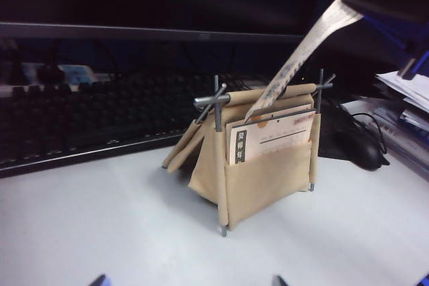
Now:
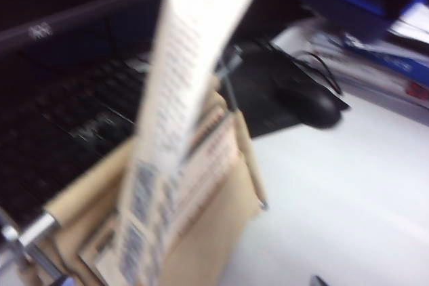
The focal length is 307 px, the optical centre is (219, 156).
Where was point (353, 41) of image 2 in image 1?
[407, 117]
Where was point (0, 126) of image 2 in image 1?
[155, 84]
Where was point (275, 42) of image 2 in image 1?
[343, 105]
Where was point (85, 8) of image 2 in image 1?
[232, 34]
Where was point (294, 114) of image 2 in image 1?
[344, 152]
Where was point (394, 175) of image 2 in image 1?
[409, 214]
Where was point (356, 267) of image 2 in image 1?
[361, 248]
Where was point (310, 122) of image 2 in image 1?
[355, 161]
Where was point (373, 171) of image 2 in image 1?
[393, 206]
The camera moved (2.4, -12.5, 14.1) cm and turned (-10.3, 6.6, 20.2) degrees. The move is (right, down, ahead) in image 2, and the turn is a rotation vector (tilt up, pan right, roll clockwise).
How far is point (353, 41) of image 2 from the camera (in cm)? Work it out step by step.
Same point in image 1: (407, 117)
Lens distortion: small
With the camera's turn undone = (407, 117) rotated by (10.3, -6.6, -20.2) degrees = (337, 7)
Shift in y = 7 - 41 = -34 px
Pixels from centre = 7 - 156 = -149 px
Depth = (focal length * move down - pixels from centre * move ahead) / shift = (307 * (-12.5) - (-149) * 14.1) / (-34) = (-3837.5 - (-2100.9)) / (-34) = -1736.6 / (-34) = 51.1 cm
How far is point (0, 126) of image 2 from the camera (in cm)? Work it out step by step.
Same point in image 1: (155, 84)
Lens distortion: small
With the camera's turn undone = (155, 84) rotated by (10.3, -6.6, -20.2) degrees = (80, 56)
Shift in x = 80 - 0 = 80 px
Pixels from centre = 80 - 219 = -139 px
Depth = (focal length * move right - pixels from centre * move ahead) / shift = (307 * 2.4 - (-139) * 14.1) / 80 = (736.8 - (-1959.9)) / 80 = 2696.7 / 80 = 33.7 cm
